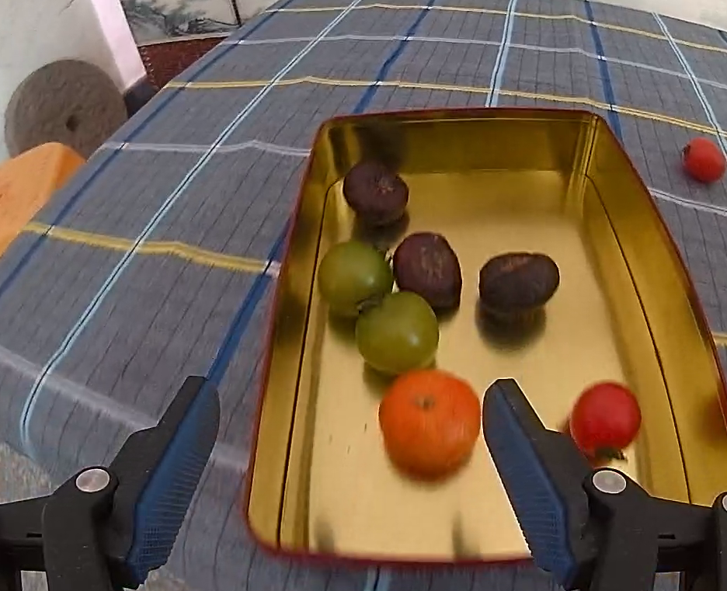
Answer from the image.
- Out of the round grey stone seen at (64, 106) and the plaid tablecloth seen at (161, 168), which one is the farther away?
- I'd go with the round grey stone.
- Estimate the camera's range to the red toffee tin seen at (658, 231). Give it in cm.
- Looks like 19.7 centimeters.
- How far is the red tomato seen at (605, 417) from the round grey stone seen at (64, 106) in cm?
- Straight line: 166.1 centimeters.
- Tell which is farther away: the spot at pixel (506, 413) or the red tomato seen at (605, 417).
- The red tomato seen at (605, 417) is deeper.
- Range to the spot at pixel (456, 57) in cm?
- Its depth is about 41.3 centimeters.
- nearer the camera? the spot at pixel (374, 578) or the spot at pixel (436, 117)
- The spot at pixel (374, 578) is the nearer one.
